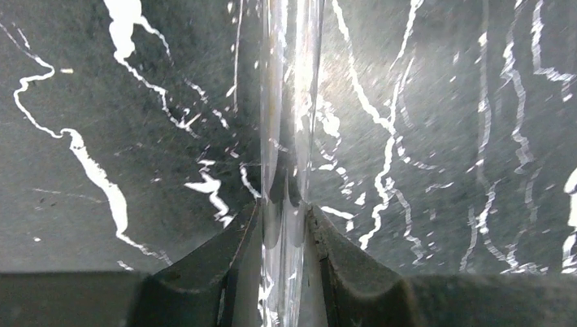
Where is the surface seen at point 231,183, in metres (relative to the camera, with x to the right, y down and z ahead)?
(-0.024, 0.008, 0.147)

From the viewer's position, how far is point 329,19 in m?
0.124

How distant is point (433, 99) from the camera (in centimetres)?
14.7

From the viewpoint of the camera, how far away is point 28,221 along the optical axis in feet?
0.450

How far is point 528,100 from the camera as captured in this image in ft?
0.516

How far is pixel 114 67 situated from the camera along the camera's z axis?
0.118 metres

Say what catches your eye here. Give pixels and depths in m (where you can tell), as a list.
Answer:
- clear glass tube [288, 130]
- dark marbled desk [72, 89]: 0.118 m

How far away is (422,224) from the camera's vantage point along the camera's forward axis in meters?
0.180

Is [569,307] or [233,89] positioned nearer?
[569,307]

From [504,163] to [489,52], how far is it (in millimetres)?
59

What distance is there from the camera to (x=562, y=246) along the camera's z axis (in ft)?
0.702

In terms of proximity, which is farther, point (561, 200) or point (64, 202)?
point (561, 200)

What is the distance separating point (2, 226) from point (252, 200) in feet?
0.324

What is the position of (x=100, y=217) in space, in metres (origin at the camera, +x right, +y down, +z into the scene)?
(-0.077, 0.022, 0.143)

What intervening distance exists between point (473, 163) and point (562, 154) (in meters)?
0.052

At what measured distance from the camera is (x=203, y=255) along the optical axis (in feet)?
0.289

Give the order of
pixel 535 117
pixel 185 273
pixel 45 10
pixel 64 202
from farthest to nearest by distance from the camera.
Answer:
pixel 535 117 → pixel 64 202 → pixel 45 10 → pixel 185 273

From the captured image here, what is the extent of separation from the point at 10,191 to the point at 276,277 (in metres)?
0.118
